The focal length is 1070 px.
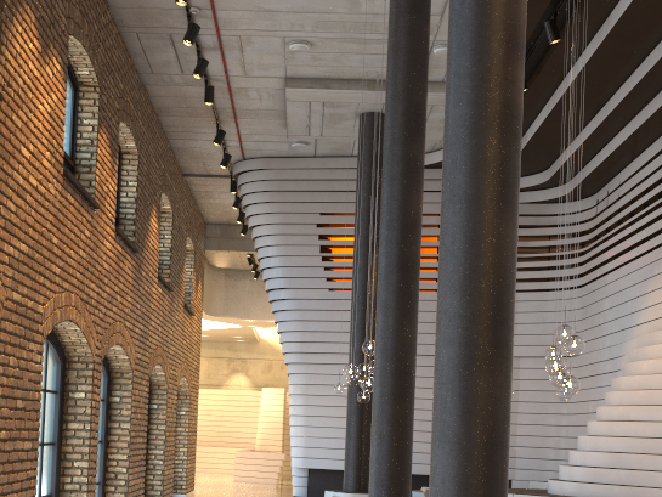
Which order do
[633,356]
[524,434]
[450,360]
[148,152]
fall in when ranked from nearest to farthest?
[450,360] < [633,356] < [148,152] < [524,434]

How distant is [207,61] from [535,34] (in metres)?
3.88

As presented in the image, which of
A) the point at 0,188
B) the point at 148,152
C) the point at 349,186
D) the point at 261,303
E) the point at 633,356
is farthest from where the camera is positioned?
the point at 261,303

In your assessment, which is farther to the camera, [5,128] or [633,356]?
[633,356]

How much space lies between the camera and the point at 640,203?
14.6 m

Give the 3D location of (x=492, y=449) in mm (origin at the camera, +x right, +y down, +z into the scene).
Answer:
(763, 943, 5040)

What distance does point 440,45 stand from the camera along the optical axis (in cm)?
1324

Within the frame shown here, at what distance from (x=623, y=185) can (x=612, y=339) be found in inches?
87.3

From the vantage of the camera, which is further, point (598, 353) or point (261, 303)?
point (261, 303)

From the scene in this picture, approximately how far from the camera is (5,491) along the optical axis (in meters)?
8.22

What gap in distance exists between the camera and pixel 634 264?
1428 cm

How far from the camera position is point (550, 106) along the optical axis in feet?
47.1

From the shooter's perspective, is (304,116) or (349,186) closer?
(304,116)

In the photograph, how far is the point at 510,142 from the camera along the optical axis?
17.4 ft

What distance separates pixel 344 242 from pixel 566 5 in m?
7.24

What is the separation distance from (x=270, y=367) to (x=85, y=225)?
27.8m

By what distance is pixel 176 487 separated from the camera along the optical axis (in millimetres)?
21837

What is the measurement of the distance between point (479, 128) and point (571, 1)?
7.03 m

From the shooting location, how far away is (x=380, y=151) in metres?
15.4

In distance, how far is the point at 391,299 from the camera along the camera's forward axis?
959 centimetres

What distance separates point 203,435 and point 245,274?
7.80 metres

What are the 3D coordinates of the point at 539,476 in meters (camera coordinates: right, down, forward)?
(3.32, 3.61, 16.93)

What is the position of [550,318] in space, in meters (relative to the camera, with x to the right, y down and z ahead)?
(3.47, 1.13, 17.29)
